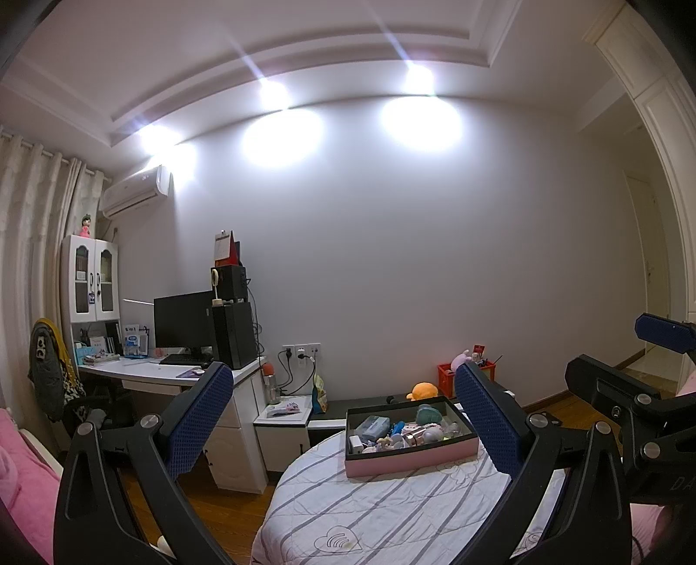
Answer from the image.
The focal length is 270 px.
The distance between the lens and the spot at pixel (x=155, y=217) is 180.5 centimeters.
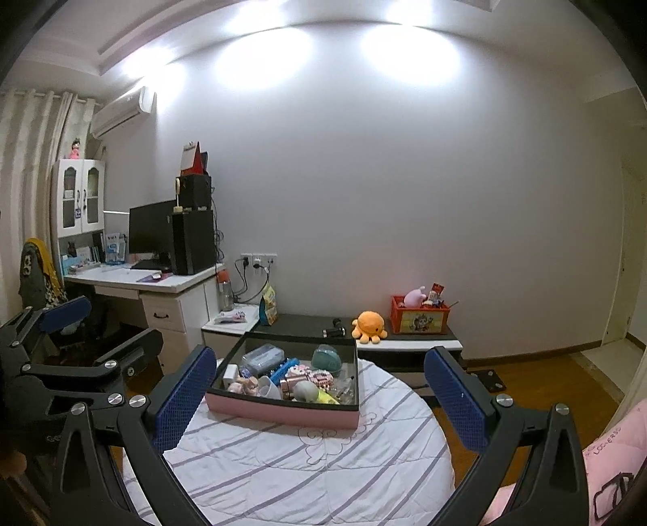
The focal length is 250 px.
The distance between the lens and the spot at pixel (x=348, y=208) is 142.9 centimeters.
